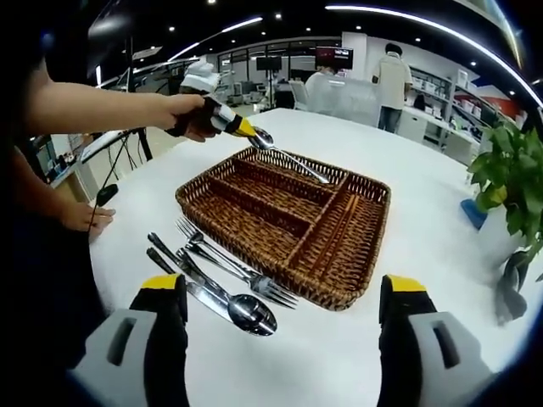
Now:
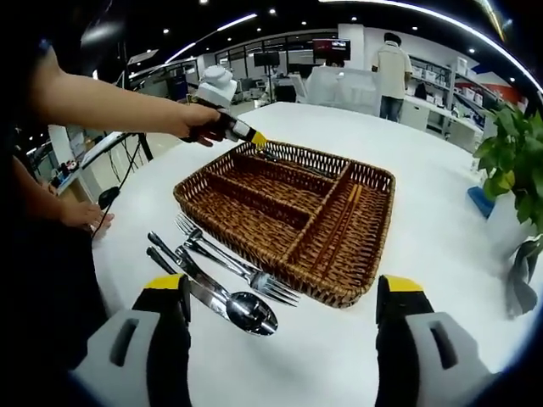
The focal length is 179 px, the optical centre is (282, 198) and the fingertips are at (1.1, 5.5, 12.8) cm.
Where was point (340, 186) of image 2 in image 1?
[338, 196]
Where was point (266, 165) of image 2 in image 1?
[267, 173]
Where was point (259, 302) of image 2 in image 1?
[259, 304]
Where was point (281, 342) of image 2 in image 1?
[279, 344]
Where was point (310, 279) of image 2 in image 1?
[310, 283]
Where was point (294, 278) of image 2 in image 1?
[294, 282]
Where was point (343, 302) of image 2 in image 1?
[339, 305]
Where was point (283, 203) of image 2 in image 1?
[284, 210]
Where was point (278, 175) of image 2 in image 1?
[279, 183]
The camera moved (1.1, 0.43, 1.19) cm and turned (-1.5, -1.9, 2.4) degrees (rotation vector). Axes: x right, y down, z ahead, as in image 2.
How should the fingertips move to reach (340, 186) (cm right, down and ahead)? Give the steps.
In image 1: (338, 196)
Lens distortion: small
Corrected for the turn = (338, 196) rotated by (1.5, 1.9, -2.4) degrees = (344, 189)
Disparity in x = 344 - 340 = 4 px, too small to triangulate
Depth by eye ≈ 30.2 cm
Right of the camera ≈ 10.2 cm
Down from the camera ≈ -2.0 cm
Offset = (right, down, depth) - fingertips = (10.2, -2.0, 30.2) - (1.1, 5.5, 12.8) = (9.1, -7.5, 17.4) cm
Is that point where the fingertips would close? no
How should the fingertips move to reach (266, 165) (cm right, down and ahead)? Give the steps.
In image 1: (267, 173)
Lens distortion: small
Corrected for the turn = (267, 173) rotated by (1.5, 1.9, -2.4) degrees = (272, 169)
Disparity in x = 272 - 266 = 6 px, too small to triangulate
Depth by eye ≈ 35.3 cm
Right of the camera = (x - centre x) · depth / focal length = (266 - 282) · 35.3 / 179 = -3.2 cm
Down from the camera = (y - centre y) · depth / focal length = (165 - 198) · 35.3 / 179 = -6.5 cm
Offset = (right, down, depth) - fingertips = (-3.2, -6.5, 35.3) - (1.1, 5.5, 12.8) = (-4.3, -12.0, 22.5) cm
Is that point where the fingertips would close? no
